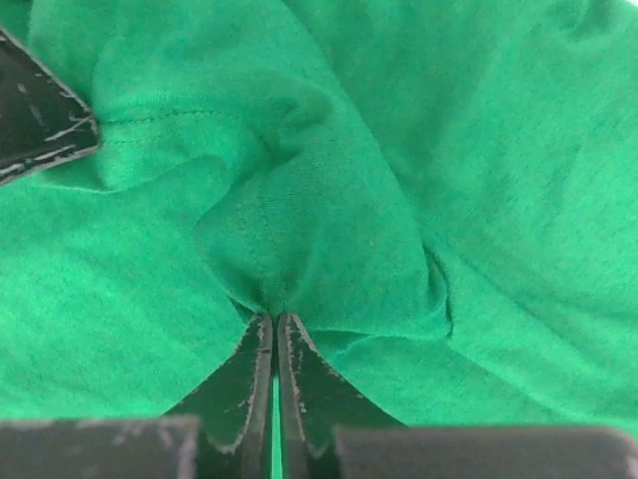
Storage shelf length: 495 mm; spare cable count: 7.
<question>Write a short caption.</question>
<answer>A dark two-fingered gripper reaches a fold in rumpled green fabric.</answer>
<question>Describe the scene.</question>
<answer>Rumpled green fabric with stitched seams fills most of the view. Two dark gripper fingers reach up from the bottom edge, with their tips at a fold in the fabric. The corner of a black object with worn edges shows at the upper left.</answer>
<question>the depth at the green shirt at 494,135? A rough figure will do.</question>
<answer>around 18 cm</answer>
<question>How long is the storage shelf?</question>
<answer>495 mm</answer>
<question>how about the surface at 109,347, is it farther than 10 cm from the camera</question>
<answer>yes</answer>
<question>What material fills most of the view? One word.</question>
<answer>Fabric</answer>
